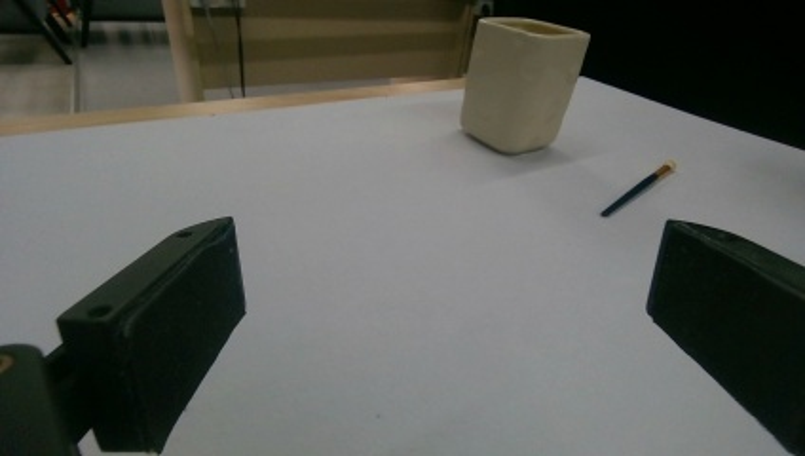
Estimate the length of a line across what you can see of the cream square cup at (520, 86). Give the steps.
Real size ≈ 9.9 cm
Opposite edges: (466, 74), (569, 98)
Size in pixels = √((569 − 466)² + (98 − 74)²) = 106 px
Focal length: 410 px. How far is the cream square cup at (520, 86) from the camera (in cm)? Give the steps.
Distance from the camera = focal length × real size ÷ size in pixels = 410 × 9.9 ÷ 106 = 38.3 cm
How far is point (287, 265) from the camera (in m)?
0.242
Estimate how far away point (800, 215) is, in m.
0.355
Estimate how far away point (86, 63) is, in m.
2.597
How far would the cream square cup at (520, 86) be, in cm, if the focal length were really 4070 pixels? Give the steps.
Distance from the camera = focal length × real size ÷ size in pixels = 4070 × 9.9 ÷ 106 = 380.1 cm
